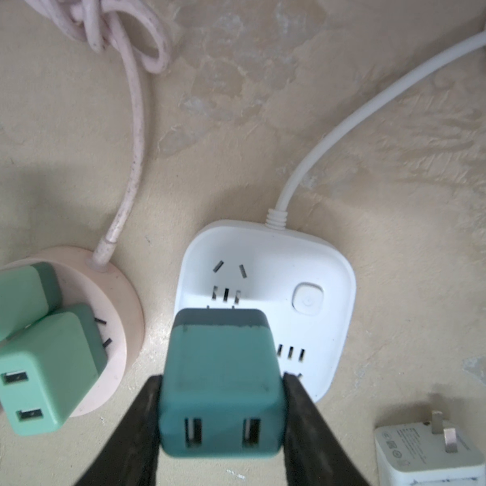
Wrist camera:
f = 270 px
Which of the teal plug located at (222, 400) or the white power strip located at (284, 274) would a wiper moving upward from the image's bottom border reach sooner?
Answer:
the teal plug
If y counts upward from the bottom of the image, does min(y of the teal plug, y of the white power strip) equal the y of the teal plug?
Answer:
yes
Dragging the white charger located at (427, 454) to the right in the image: toward the centre or away from the centre?
Answer:
away from the centre
Which way would you flick the white charger, left or right from the camera's view, to shrink its gap to the white power strip?
Answer:
left
First claim: the teal plug is nearer the camera than the white power strip. Second claim: the white power strip is nearer the camera than the teal plug. Which is false, the second claim or the first claim?
Answer:
the second claim
If the camera moved only as far as the teal plug is away, would it still fall short of the white power strip?
Answer:
yes
